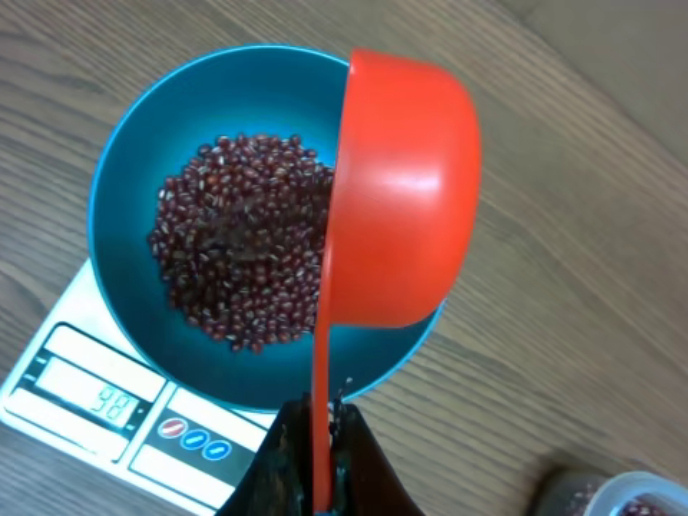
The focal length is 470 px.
| measured depth of the bowl at column 129, row 187 (centimeters) | 21.6 |
| lens-to-point column 489, row 383 distance (centimeters) | 34.7 |
| the orange-red scoop at column 400, row 201 range from camera (centimeters) | 9.4 |
